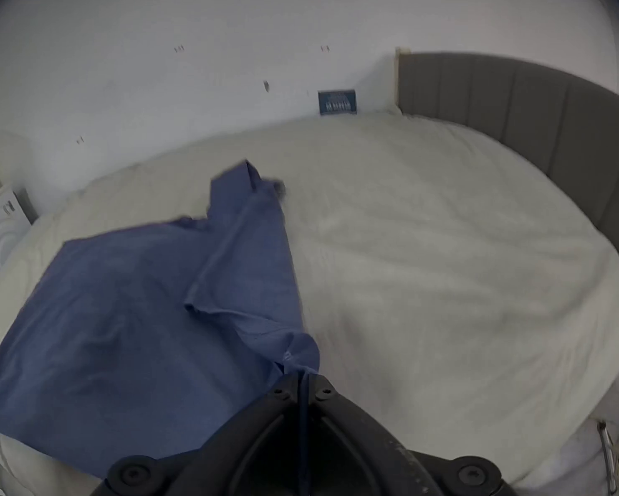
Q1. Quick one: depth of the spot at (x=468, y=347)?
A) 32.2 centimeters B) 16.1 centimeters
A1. B

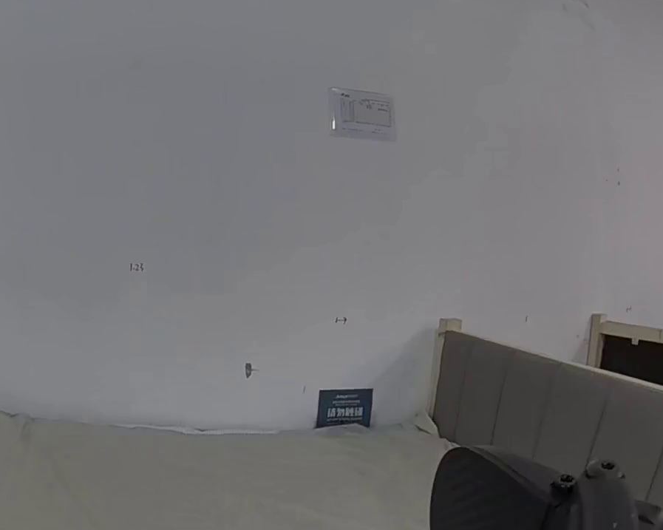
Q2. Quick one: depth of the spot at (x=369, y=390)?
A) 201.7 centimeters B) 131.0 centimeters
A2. B

